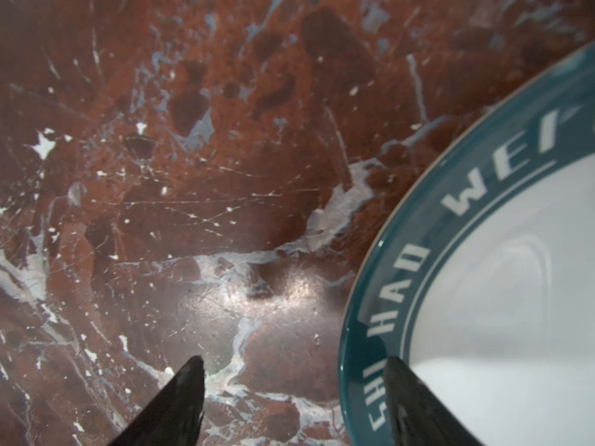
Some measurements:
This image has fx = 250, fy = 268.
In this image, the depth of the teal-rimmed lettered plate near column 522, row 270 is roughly 8.4 cm.
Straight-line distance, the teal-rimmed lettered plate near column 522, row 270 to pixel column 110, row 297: 17.9 cm.
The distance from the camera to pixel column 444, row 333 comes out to 9.4 cm.
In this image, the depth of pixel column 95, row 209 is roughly 11.5 cm.
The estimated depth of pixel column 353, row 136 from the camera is 9.0 cm.
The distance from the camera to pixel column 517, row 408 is 9.8 cm.
